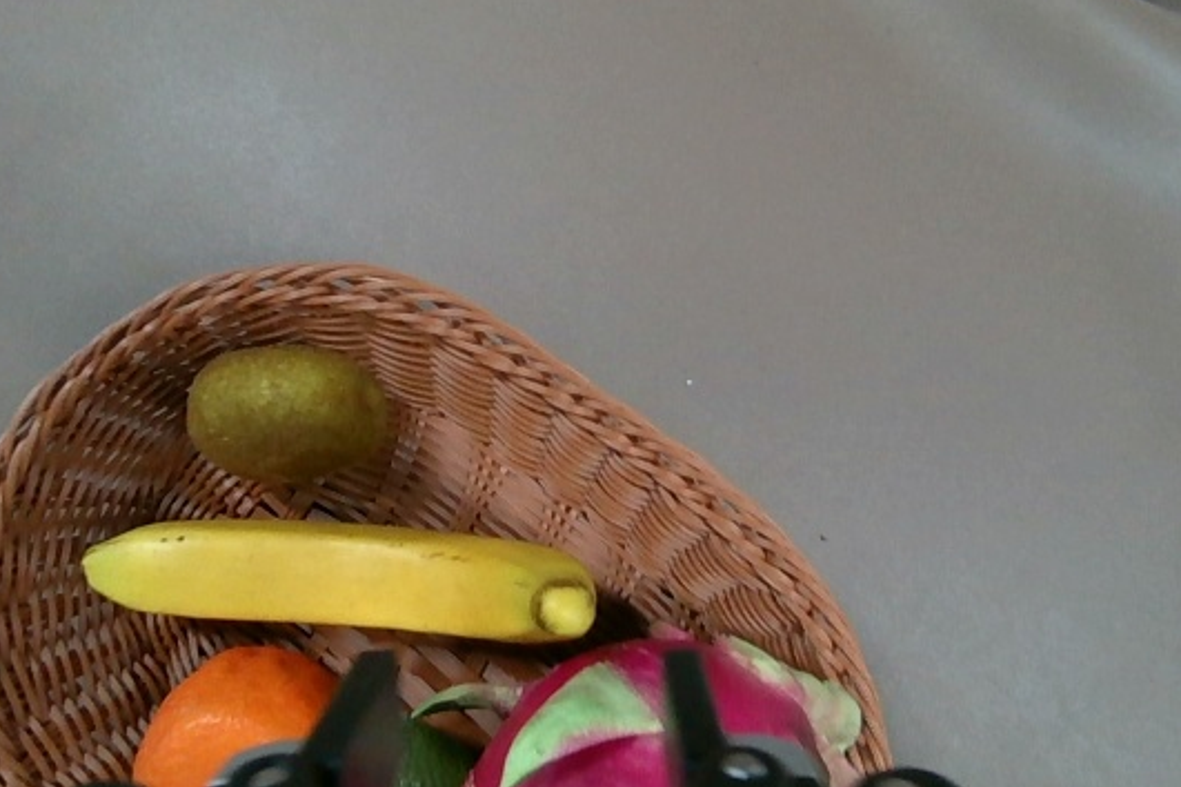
Question: How far away does the banana sit from the point where this was shot, in inches?
Answer: 12.1

Question: Before I do anything, I need to know how wide the kiwi seen at (281, 414) is. (in inches)
Answer: 2.7

Question: will need to grip the banana, how wide is it
(in inches)
Answer: 1.4

Question: What's the depth of the kiwi seen at (281, 414) in this frame, in inches?
Answer: 11.7

